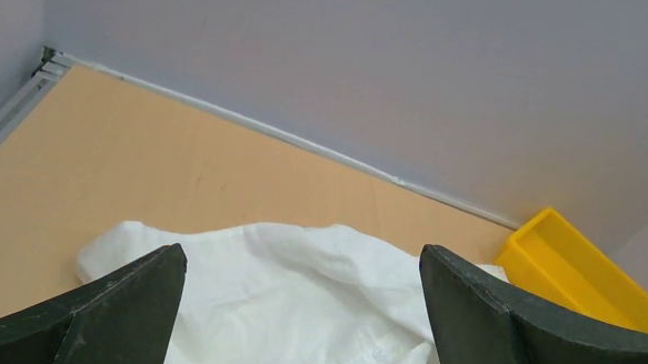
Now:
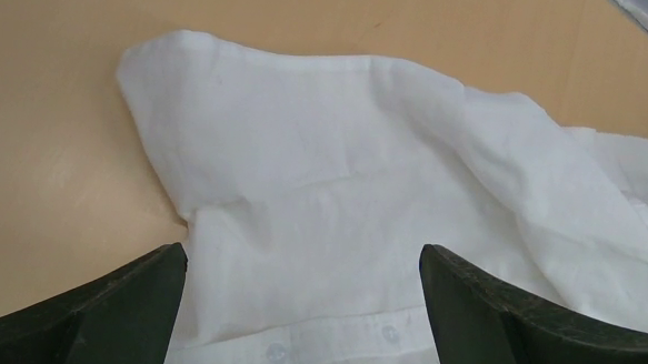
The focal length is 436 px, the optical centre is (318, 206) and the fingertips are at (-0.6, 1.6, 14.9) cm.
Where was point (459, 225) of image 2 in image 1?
[332, 315]
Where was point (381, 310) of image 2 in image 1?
out of view
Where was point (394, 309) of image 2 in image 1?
out of view
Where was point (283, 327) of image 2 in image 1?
out of view
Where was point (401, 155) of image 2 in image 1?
[278, 279]
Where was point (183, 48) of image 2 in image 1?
[125, 230]
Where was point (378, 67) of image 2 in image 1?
[248, 230]
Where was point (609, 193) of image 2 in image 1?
[405, 258]
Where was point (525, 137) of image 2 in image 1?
[346, 242]
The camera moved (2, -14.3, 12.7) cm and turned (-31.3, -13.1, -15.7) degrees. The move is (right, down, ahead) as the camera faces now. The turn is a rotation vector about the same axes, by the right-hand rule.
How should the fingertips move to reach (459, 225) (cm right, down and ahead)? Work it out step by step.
Match in image 1: (332, 315)
Lens distortion: small
Corrected for the turn = (332, 315) rotated by (31.3, 13.1, 15.7) degrees = (439, 87)
Disparity in y = 87 - 225 = -138 px
Pixels from centre = 87 - 206 = -119 px
Depth = (focal length × move down - pixels from centre × move ahead) / disparity = (436 × (-14.3) - (-119) × 12.7) / (-138) = (-6234.8 - (-1511.3)) / (-138) = -4723.5 / (-138) = 34.2 cm
Right of the camera = (x - centre x) × depth / focal length = (459 - 318) × 34.2 / 436 = 11.1 cm
Down from the camera = (y - centre y) × depth / focal length = (225 - 206) × 34.2 / 436 = 1.5 cm
Offset = (right, down, depth) - fingertips = (11.1, 1.5, 34.2) - (-0.6, 1.6, 14.9) = (11.7, -0.1, 19.3) cm
Between the fingers? no
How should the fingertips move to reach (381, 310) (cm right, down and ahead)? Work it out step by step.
Match in image 1: out of view, so can't triangulate
Depth ≈ 32.9 cm
Right of the camera = (x - centre x) × depth / focal length = (381 - 318) × 32.9 / 436 = 4.8 cm
Down from the camera = (y - centre y) × depth / focal length = (310 - 206) × 32.9 / 436 = 7.8 cm
Offset = (right, down, depth) - fingertips = (4.8, 7.8, 32.9) - (-0.6, 1.6, 14.9) = (5.4, 6.2, 18.0) cm
Between the fingers? no
